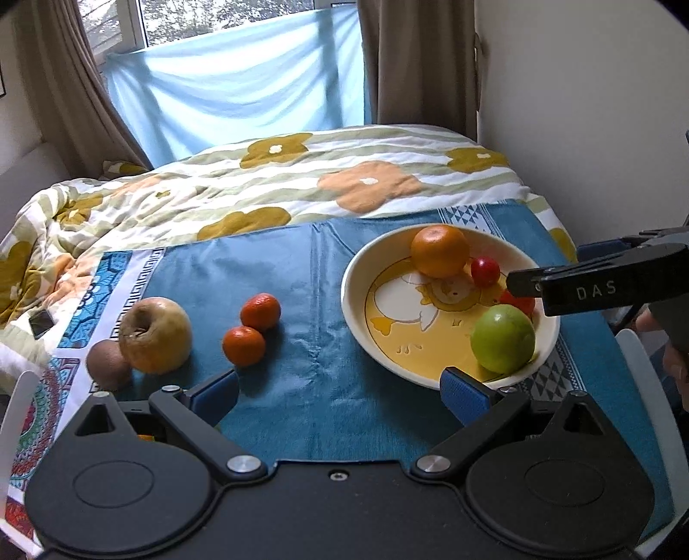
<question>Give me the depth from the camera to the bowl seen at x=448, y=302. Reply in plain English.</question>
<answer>About 0.298 m from the camera.</answer>
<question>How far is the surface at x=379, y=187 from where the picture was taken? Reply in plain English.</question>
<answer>It's about 0.850 m away.</answer>
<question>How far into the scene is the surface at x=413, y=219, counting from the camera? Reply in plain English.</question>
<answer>Roughly 0.412 m.</answer>
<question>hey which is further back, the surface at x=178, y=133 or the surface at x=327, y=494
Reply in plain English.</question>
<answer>The surface at x=178, y=133 sits farther back.</answer>
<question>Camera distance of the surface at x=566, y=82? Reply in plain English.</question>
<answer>Depth: 0.617 m.</answer>
